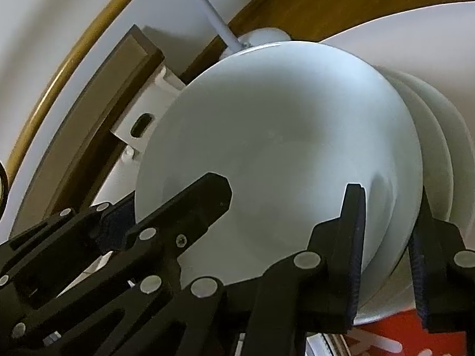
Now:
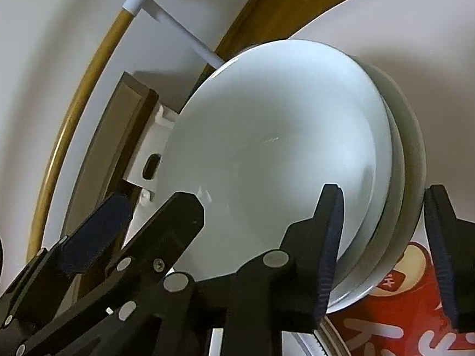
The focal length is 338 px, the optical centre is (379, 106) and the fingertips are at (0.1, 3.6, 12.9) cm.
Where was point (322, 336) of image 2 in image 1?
[330, 339]
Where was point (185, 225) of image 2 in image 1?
[212, 205]
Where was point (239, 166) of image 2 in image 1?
[247, 154]
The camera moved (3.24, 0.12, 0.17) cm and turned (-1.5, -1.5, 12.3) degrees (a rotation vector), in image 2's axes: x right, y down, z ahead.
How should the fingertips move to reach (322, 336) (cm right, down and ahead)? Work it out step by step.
Same point in image 1: (330, 339)
Lens distortion: too large to triangulate
Depth ~ 13.6 cm
Right of the camera ~ -2.8 cm
Down from the camera ~ 11.3 cm
Offset = (right, down, depth) - fingertips = (-2.8, 11.3, 13.6) - (0.1, 3.6, 12.9) = (-2.9, 7.7, 0.7) cm
Would closing now pinch that exact spot? no
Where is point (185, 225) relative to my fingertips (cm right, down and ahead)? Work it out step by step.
Same point in image 1: (212, 205)
Lens distortion: too large to triangulate
Depth ~ 11.1 cm
Right of the camera ~ -7.7 cm
Down from the camera ~ 4.7 cm
Offset = (right, down, depth) - fingertips = (-7.7, 4.7, 11.1) - (0.1, 3.6, 12.9) = (-7.8, 1.1, -1.8) cm
Would closing now pinch that exact spot? no
